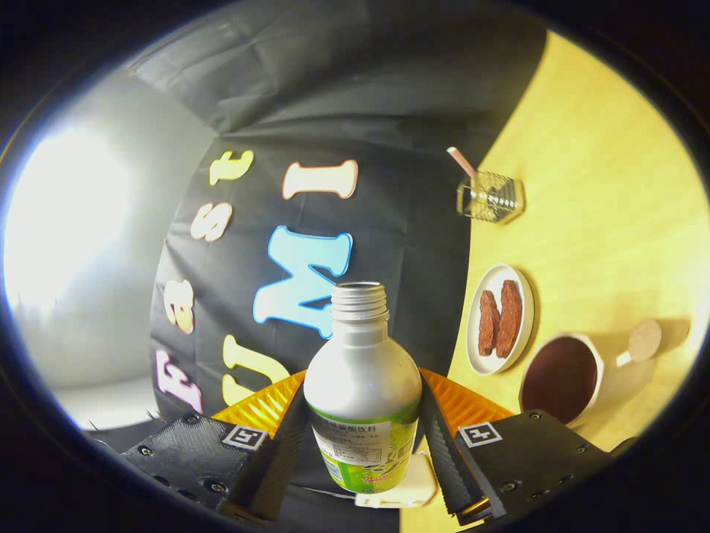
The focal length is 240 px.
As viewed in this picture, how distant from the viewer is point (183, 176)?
3.522 ft

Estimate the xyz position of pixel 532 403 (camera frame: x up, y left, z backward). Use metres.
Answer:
(-0.099, -0.113, -0.098)

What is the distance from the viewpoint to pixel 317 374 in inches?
4.22

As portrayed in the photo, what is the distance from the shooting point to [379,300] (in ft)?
0.363

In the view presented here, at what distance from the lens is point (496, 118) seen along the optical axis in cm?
55.7

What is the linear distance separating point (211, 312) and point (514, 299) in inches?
35.97

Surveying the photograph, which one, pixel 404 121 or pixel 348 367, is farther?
pixel 404 121

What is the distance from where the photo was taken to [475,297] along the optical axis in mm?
410

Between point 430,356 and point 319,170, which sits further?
point 319,170

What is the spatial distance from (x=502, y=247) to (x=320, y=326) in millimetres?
521

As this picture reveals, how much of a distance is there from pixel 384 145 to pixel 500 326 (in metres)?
0.819

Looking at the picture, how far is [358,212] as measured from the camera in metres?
0.753

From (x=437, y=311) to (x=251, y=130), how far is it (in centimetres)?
131.9

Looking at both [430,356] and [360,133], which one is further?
[360,133]

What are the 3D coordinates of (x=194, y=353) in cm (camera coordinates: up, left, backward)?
(-38.7, 64.5, -75.5)

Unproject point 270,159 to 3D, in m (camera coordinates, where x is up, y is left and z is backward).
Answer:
(0.548, 0.379, -0.939)

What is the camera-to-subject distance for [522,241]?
13.11 inches

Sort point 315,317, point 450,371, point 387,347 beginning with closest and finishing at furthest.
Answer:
point 387,347 < point 450,371 < point 315,317

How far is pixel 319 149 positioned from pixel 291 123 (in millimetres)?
283

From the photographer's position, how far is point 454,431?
2.64 inches

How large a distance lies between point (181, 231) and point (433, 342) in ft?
3.945

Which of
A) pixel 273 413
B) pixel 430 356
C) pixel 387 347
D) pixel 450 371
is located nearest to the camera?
pixel 273 413

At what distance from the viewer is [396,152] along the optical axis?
0.798 meters
